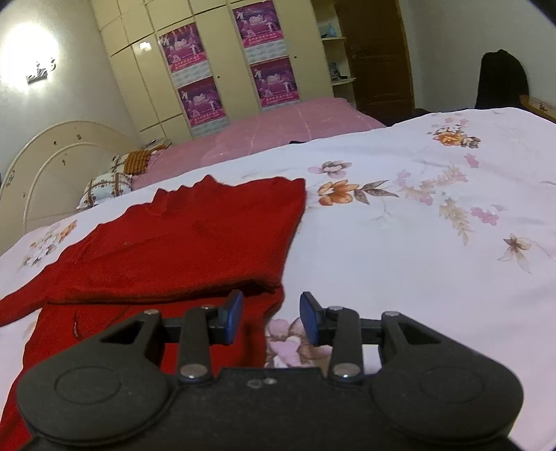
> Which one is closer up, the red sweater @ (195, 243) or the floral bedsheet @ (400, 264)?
floral bedsheet
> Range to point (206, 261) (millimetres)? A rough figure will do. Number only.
250
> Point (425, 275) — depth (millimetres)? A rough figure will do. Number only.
181
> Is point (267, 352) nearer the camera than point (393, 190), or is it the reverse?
point (267, 352)
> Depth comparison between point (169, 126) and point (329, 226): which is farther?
point (169, 126)
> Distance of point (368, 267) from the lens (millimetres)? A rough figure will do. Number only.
209
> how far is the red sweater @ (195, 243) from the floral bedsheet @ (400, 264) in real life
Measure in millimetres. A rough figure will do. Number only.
213
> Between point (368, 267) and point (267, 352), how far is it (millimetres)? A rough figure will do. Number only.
109
